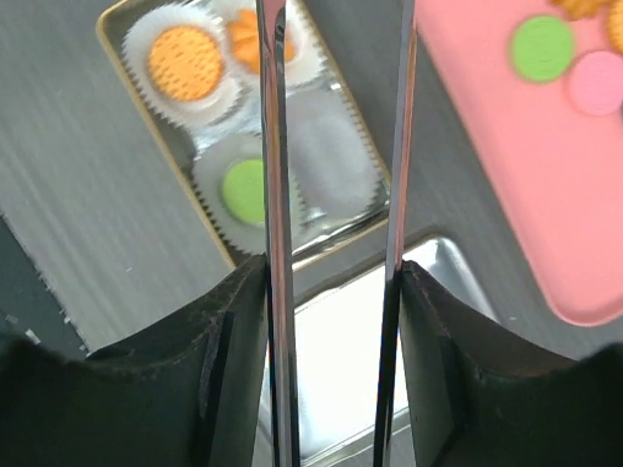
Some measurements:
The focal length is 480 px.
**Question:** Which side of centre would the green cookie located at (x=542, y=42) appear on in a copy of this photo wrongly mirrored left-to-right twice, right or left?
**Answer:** right

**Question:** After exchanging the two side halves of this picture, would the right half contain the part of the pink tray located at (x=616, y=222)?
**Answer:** no

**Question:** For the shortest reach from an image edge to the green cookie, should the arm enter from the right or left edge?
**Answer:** right

